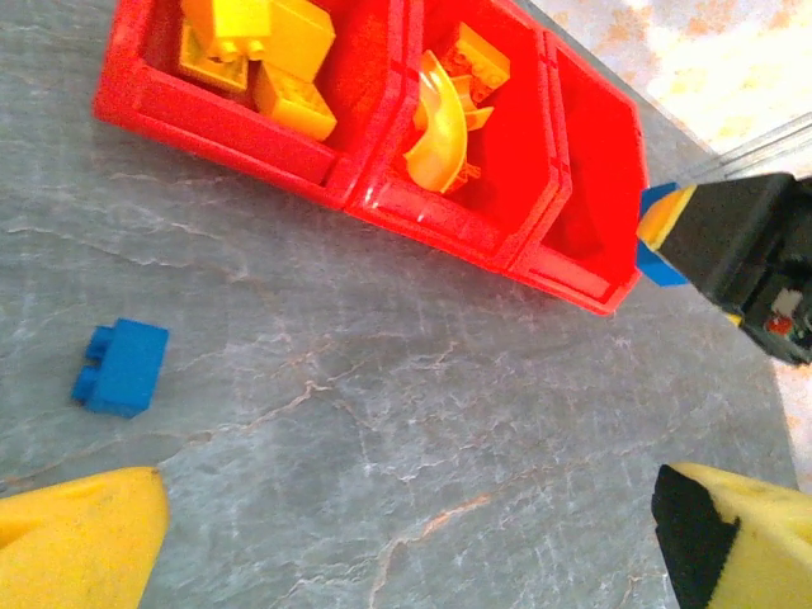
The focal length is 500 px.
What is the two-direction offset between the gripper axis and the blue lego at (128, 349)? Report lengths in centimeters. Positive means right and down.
-10.3, 2.3
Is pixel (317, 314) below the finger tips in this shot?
no
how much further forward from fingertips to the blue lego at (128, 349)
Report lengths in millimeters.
88
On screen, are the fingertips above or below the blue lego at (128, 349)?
below
